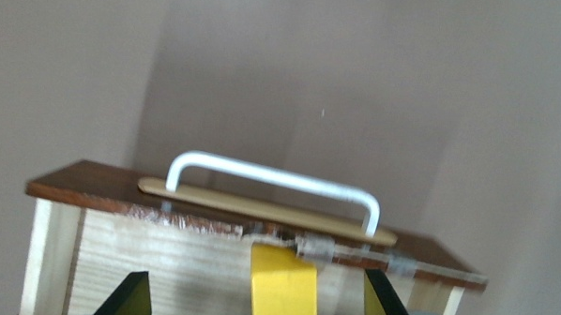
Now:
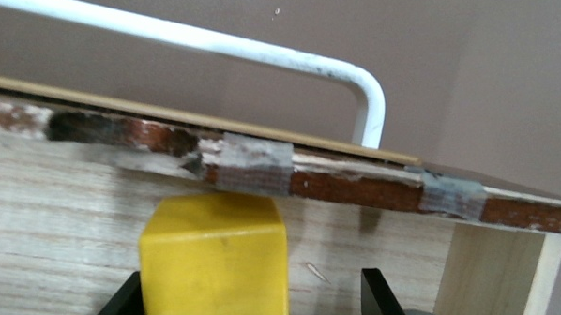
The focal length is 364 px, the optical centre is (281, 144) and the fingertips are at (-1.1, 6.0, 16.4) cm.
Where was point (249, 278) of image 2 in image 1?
[298, 293]
